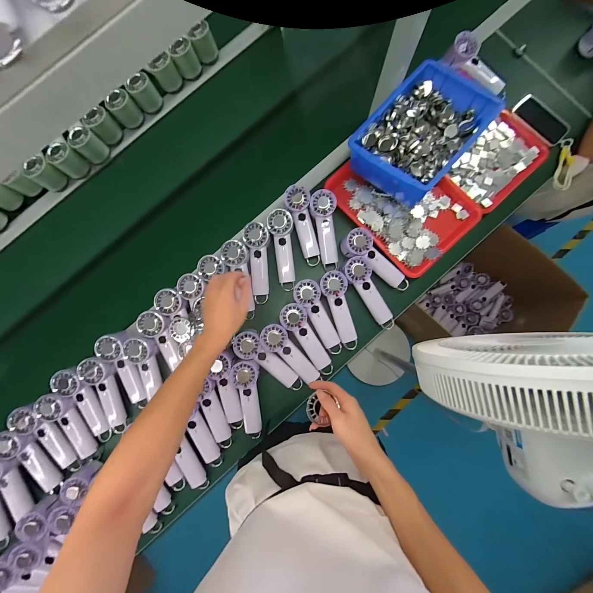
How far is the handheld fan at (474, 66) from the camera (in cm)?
65.1
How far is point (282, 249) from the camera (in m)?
0.619
